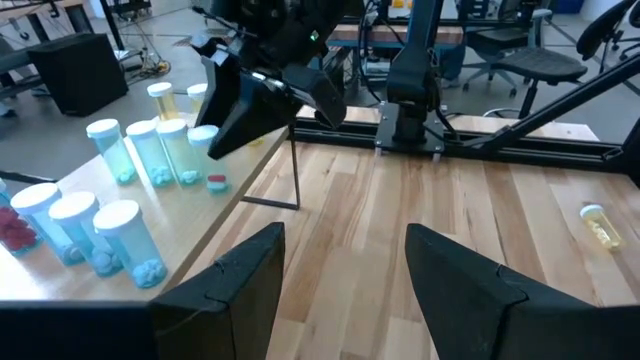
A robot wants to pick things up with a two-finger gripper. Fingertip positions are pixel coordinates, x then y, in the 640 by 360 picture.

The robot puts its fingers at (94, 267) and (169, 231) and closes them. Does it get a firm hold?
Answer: Yes

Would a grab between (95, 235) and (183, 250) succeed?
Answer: No

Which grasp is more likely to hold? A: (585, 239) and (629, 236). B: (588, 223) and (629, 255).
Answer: A

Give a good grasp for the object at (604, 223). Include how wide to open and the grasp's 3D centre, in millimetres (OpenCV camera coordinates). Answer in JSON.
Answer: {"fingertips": [[580, 228], [620, 227]], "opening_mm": 53, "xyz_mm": [377, 62, 435]}

